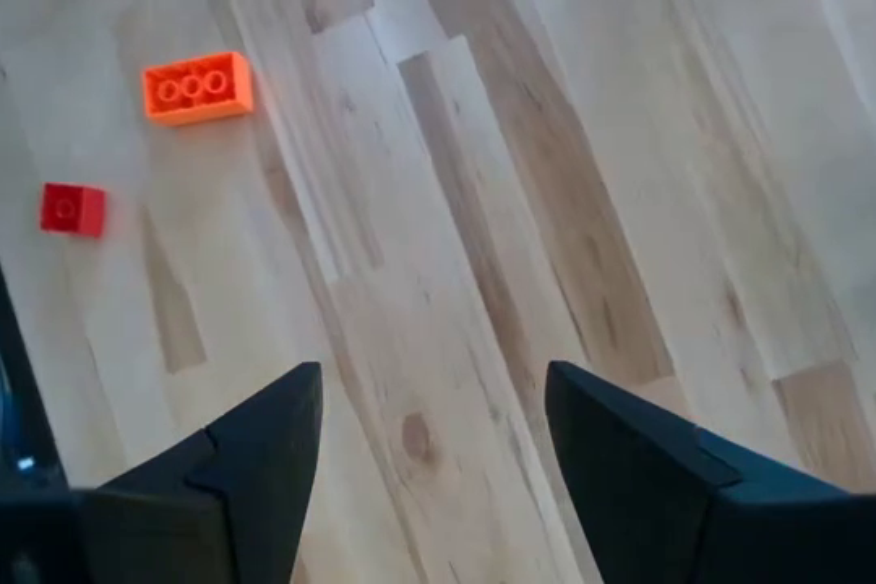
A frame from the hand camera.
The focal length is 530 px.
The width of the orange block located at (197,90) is 1.4 in.
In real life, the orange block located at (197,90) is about 2.7 in long.
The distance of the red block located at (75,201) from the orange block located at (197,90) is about 4.3 in.
